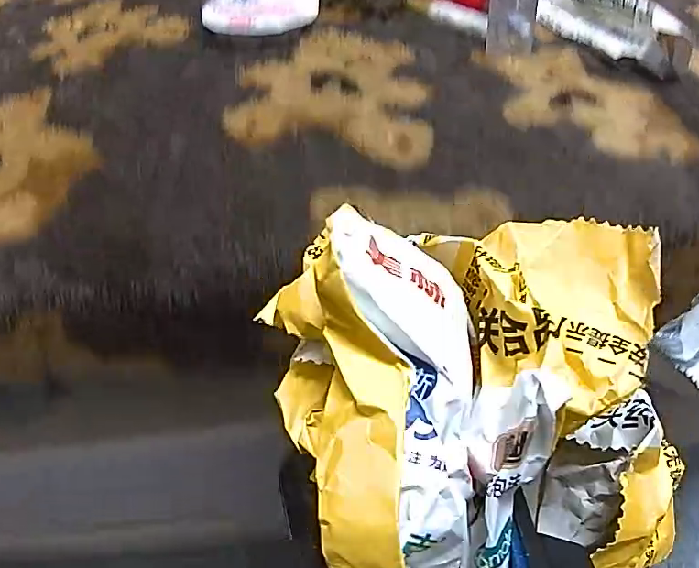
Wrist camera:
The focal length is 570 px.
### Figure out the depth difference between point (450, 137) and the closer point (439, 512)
16.3 centimeters

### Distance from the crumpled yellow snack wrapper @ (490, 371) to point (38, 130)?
25.8 centimeters

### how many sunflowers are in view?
There are zero sunflowers in view.

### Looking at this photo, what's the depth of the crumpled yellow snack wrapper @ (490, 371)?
9.3 centimeters

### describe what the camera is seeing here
Crumpled yellow and white wrappers with Chinese text are in the foreground, in front of a dark brown fuzzy fabric with tan bear shapes and a few partly visible items along the top edge.

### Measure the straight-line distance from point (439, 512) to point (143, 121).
23.2 centimeters

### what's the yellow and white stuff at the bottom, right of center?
crumpled printed wrappers

